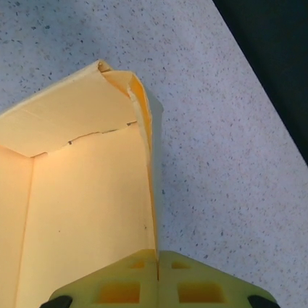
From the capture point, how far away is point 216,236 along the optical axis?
27.2 centimetres

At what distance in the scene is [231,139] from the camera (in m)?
0.332

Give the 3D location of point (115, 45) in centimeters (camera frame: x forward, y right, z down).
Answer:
(27.4, -3.7, -10.4)

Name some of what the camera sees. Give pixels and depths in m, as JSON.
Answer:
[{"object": "paper box", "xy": [74, 200], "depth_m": 0.145}]

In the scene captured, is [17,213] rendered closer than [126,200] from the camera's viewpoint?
No

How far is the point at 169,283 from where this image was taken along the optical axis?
0.068m

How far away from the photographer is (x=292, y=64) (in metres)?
0.394

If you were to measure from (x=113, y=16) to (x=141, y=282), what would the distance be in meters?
0.277

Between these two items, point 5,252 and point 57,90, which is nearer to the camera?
point 57,90

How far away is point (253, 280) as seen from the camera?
0.927 ft

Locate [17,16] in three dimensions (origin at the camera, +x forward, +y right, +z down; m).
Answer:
(0.225, -0.108, -0.109)

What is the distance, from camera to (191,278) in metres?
0.071

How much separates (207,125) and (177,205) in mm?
105

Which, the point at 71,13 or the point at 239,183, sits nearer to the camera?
the point at 71,13

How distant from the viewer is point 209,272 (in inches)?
2.86

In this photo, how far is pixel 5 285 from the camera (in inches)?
5.79

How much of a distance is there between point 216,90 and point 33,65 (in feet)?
0.689

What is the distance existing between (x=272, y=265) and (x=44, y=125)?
11.09 inches
